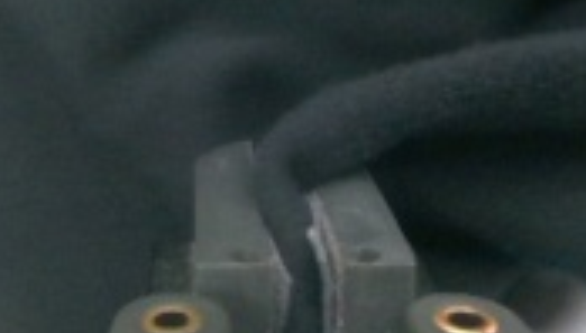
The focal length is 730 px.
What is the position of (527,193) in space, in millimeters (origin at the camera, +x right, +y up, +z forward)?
(36, -4, 119)

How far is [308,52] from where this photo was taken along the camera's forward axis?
5.46 inches

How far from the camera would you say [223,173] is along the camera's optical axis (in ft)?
0.337

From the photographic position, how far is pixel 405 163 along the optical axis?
0.119 metres

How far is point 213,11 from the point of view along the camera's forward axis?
0.149 m

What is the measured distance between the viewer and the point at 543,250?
12.3 cm

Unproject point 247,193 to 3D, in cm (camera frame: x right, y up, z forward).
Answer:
(-0.6, -0.3, 9.4)

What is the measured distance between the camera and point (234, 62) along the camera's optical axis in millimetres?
138

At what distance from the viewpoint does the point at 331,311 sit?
0.270 feet

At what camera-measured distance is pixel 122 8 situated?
0.519 feet
